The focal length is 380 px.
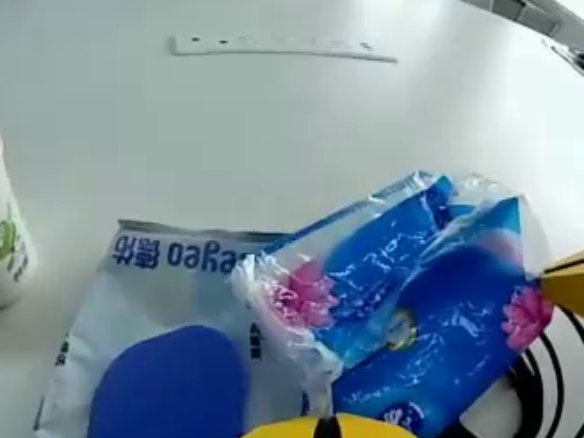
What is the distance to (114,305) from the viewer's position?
6.93 inches

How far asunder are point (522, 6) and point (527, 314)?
234.5 cm

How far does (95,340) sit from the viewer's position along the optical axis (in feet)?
0.528

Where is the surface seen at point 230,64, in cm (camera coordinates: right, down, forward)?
(-6.7, -16.3, 37.1)

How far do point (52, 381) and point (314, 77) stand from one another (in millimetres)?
359

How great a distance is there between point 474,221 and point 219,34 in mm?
386

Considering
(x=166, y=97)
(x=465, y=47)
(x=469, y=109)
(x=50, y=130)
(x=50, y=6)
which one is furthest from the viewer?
(x=465, y=47)

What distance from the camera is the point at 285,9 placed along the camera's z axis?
1.719 feet

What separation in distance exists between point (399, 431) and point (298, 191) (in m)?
0.195

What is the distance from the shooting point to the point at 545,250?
0.164 m

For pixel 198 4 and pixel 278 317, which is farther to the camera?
pixel 198 4

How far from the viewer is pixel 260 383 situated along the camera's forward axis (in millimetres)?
168

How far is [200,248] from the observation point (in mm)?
193

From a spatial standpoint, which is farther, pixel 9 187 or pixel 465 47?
pixel 465 47

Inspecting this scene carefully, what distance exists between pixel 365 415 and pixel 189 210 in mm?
166

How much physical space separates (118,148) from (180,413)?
0.656 feet

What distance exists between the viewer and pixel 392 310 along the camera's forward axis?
14.1 cm

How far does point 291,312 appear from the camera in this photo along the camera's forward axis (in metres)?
0.137

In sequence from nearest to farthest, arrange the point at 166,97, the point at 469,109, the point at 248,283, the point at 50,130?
the point at 248,283 < the point at 50,130 < the point at 166,97 < the point at 469,109

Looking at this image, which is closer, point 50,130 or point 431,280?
point 431,280

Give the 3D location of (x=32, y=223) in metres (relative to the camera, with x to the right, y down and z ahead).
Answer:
(-0.173, -0.001, 0.207)

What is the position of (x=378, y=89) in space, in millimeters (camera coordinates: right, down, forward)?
(93, -145, 394)

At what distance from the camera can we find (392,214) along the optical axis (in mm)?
169
